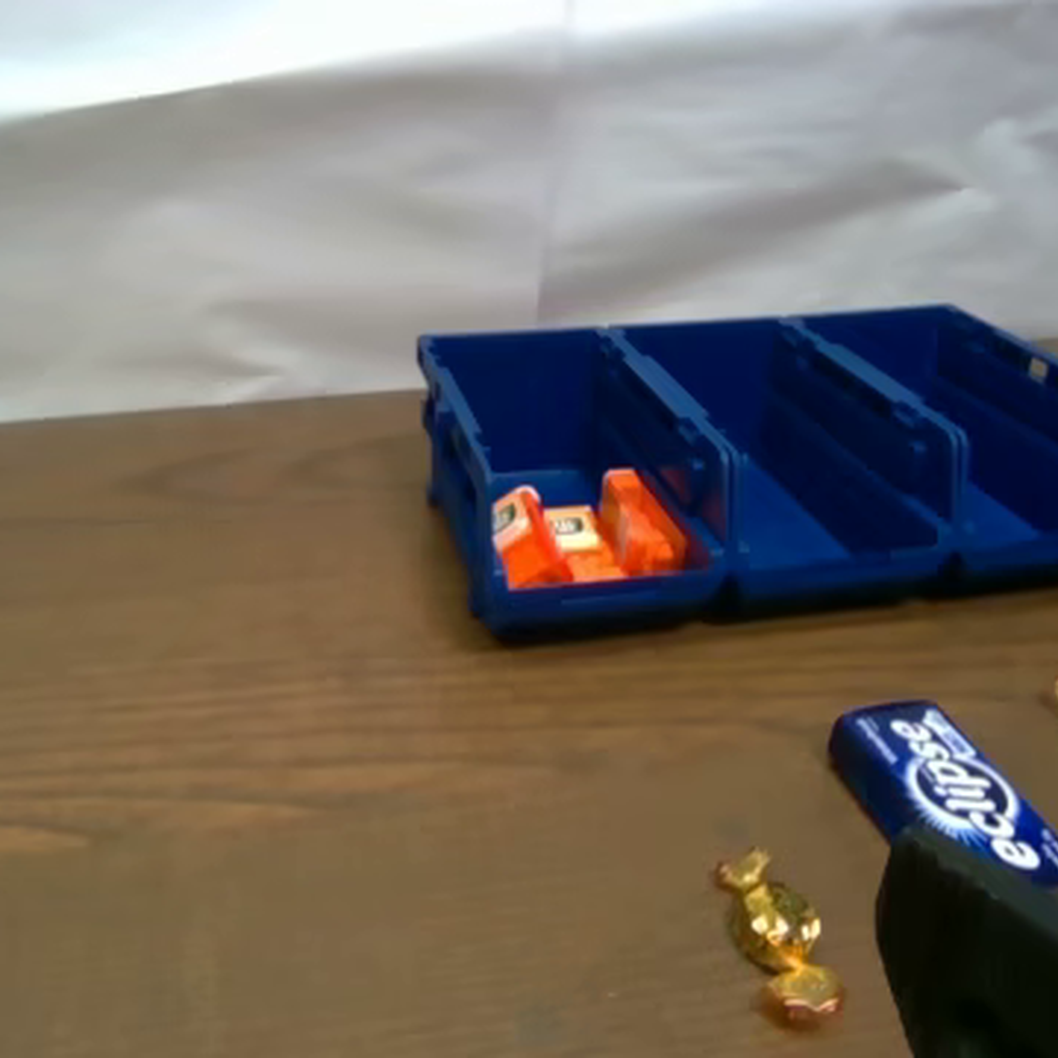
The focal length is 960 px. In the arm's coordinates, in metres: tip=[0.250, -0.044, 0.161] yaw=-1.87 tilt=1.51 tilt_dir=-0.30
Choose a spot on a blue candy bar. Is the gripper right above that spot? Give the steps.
Blue candy bar: at (921, 777)
Spot straight below the gripper: below the image
Error right in the image ~ 0.155 m
Error up in the image ~ 0.164 m
Image right, in the arm's axes = (cos(yaw), sin(yaw)) = (cos(-1.87), sin(-1.87)) = (-0.295, -0.956)
Image up, in the arm's axes = (-sin(yaw), cos(yaw)) = (0.956, -0.295)
Move = error right * image right + error up * image up = 0.155 * (-0.295, -0.956) + 0.164 * (0.956, -0.295) = (0.111, -0.197) m
Goal = tip + move = (0.250, -0.044) + (0.111, -0.197) = (0.361, -0.241) m
Length of the move = sqrt(0.111**2 + (-0.197)**2) = 0.226 m
Lined up (within 0.02 m)? 0.226 >= 0.02, so no
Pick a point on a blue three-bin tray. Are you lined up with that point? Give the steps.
Blue three-bin tray: at (880, 454)
Spot straight below the gripper: below the image
Error right in the image ~ 0.194 m
Error up in the image ~ 0.332 m
Image right, in the arm's axes = (cos(yaw), sin(yaw)) = (cos(-1.87), sin(-1.87)) = (-0.295, -0.956)
Image up, in the arm's axes = (-sin(yaw), cos(yaw)) = (0.956, -0.295)
Move = error right * image right + error up * image up = 0.194 * (-0.295, -0.956) + 0.332 * (0.956, -0.295) = (0.260, -0.283) m
Goal = tip + move = (0.250, -0.044) + (0.260, -0.283) = (0.510, -0.327) m
Length of the move = sqrt(0.260**2 + (-0.283)**2) = 0.384 m
Lined up (within 0.02 m)? 0.384 >= 0.02, so no
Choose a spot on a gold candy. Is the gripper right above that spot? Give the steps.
Gold candy: at (777, 921)
Spot straight below the gripper: below the image
Error right in the image ~ 0.102 m
Error up in the image ~ 0.121 m
Image right, in the arm's axes = (cos(yaw), sin(yaw)) = (cos(-1.87), sin(-1.87)) = (-0.295, -0.956)
Image up, in the arm's axes = (-sin(yaw), cos(yaw)) = (0.956, -0.295)
Move = error right * image right + error up * image up = 0.102 * (-0.295, -0.956) + 0.121 * (0.956, -0.295) = (0.086, -0.133) m
Goal = tip + move = (0.250, -0.044) + (0.086, -0.133) = (0.336, -0.177) m
Length of the move = sqrt(0.086**2 + (-0.133)**2) = 0.158 m
Lined up (within 0.02 m)? 0.158 >= 0.02, so no
